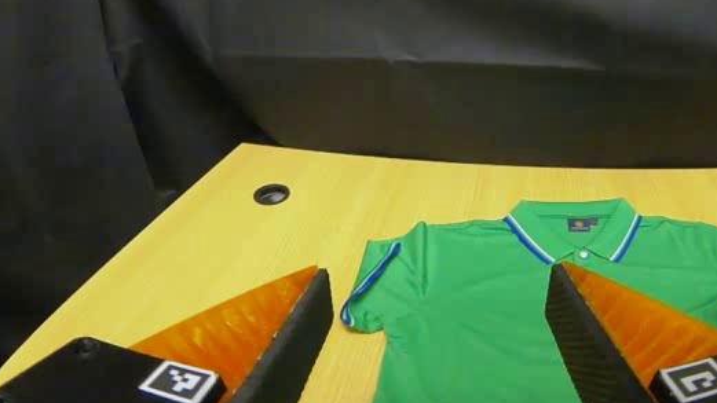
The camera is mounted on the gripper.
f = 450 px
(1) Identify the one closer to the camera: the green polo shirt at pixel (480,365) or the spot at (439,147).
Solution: the green polo shirt at pixel (480,365)
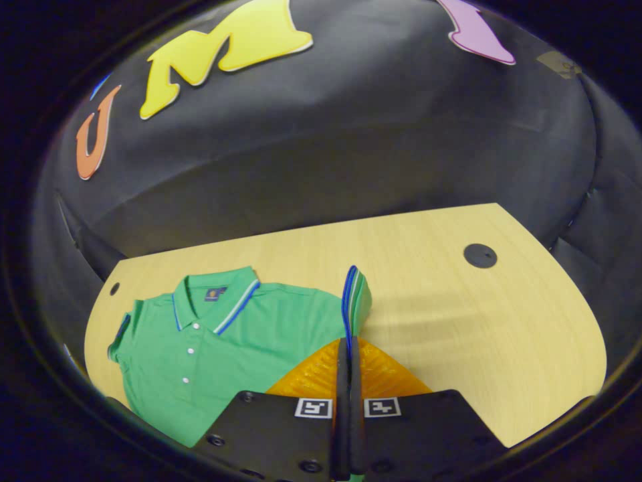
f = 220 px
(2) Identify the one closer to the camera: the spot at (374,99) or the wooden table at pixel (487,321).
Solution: the wooden table at pixel (487,321)
